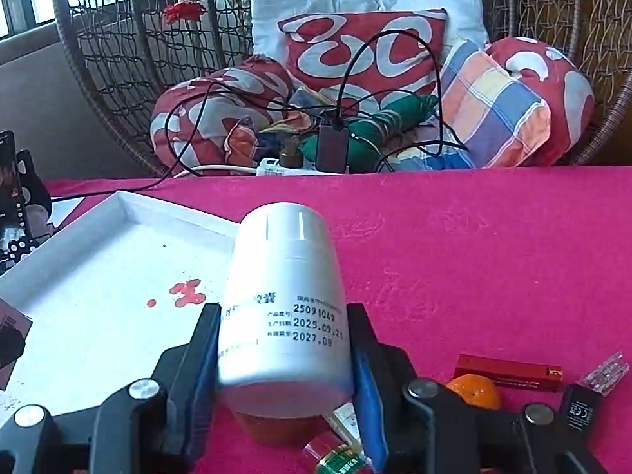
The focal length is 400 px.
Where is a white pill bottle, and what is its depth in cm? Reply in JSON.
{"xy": [285, 345], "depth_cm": 8.7}
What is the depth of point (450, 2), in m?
0.767
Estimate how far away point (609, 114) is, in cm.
39.1
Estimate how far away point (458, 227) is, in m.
0.376
